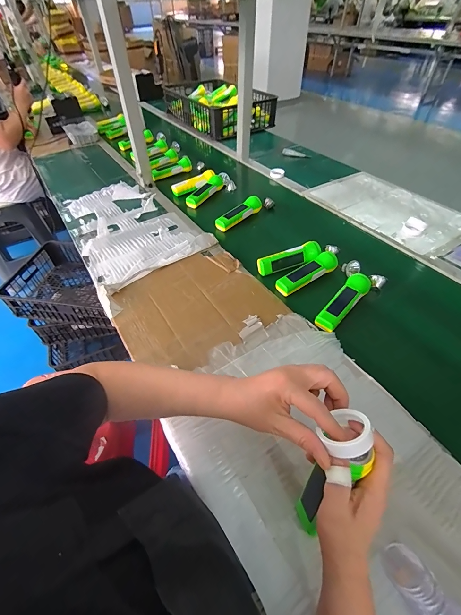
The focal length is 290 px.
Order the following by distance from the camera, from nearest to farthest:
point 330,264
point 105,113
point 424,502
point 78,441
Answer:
1. point 78,441
2. point 424,502
3. point 330,264
4. point 105,113

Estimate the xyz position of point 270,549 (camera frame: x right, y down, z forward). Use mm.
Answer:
(49, 299, 353)

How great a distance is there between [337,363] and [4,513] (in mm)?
490

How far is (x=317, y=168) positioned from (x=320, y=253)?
575 millimetres

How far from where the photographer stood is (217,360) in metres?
0.540

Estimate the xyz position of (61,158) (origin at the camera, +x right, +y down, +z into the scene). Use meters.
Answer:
(-0.686, -0.606, 1.159)

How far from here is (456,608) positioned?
31.3 centimetres

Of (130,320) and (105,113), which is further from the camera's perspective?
(105,113)

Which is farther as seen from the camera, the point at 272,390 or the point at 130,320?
the point at 130,320

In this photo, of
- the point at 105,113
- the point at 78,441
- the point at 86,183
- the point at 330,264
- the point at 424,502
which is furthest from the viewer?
the point at 105,113

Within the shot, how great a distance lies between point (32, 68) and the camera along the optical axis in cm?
163.0

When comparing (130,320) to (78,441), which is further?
(130,320)

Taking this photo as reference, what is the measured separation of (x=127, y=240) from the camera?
2.649 feet

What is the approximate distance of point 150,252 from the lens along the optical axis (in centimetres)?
76.3

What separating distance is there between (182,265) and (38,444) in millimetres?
552

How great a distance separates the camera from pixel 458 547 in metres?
0.348

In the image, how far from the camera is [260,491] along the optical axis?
39.3 cm

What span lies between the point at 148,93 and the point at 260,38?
0.948 m

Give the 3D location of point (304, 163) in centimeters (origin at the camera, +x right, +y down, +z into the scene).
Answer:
(29.1, -56.6, 112.2)

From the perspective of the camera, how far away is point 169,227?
0.834 metres

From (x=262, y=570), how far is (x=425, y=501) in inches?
9.14

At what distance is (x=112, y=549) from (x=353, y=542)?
21.5cm

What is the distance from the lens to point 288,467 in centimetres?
41.5
